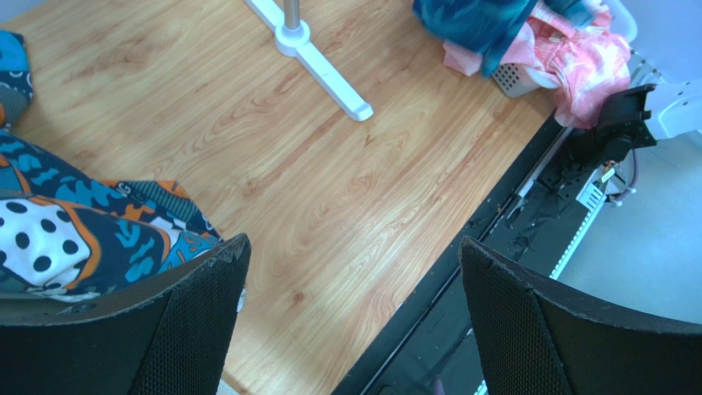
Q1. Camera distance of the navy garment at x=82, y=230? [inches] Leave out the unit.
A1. 9.9

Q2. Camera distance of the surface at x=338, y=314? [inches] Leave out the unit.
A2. 19.4

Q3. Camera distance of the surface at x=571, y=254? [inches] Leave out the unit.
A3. 22.8

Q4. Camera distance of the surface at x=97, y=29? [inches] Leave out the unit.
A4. 21.3

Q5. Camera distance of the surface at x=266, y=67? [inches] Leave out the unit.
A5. 22.7

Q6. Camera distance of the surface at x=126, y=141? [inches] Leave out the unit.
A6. 19.8

